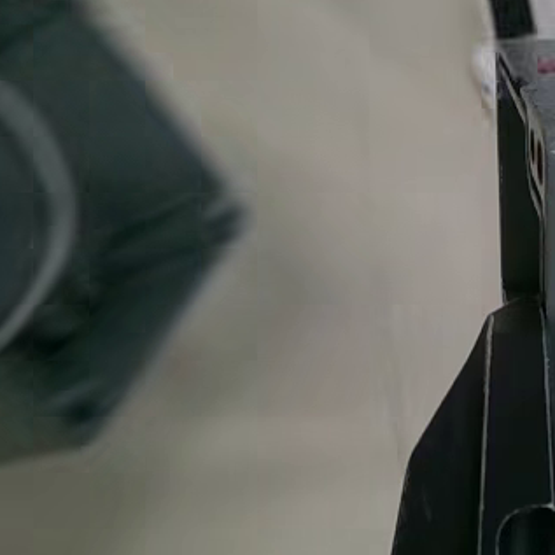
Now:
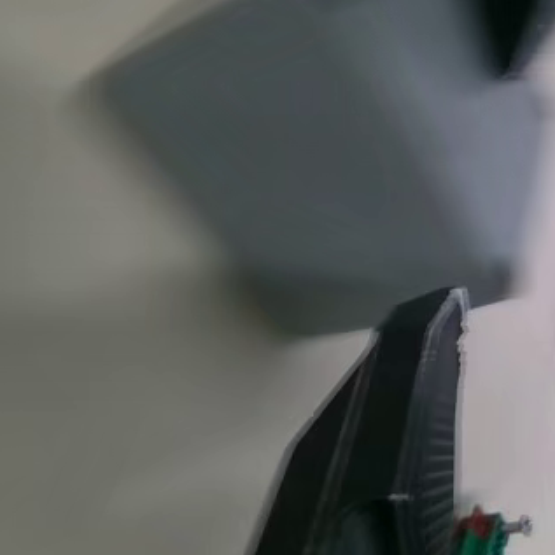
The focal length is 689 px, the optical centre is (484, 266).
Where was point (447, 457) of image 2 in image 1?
on the gripper
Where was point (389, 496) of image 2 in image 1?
on the gripper
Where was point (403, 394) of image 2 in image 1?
on the gripper
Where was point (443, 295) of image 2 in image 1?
on the gripper
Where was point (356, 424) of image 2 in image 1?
on the gripper
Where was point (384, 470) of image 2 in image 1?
on the gripper
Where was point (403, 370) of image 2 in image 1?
on the gripper
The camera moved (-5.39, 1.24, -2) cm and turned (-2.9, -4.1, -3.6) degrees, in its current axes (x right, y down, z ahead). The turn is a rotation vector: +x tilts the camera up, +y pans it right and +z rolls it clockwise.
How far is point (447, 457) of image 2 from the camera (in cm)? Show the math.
In image 1: it moves with the camera, so can't triangulate
Estimated depth ~ 7.8 cm
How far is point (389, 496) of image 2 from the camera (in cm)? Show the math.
In image 1: it moves with the camera, so can't triangulate
Estimated depth ~ 6.1 cm
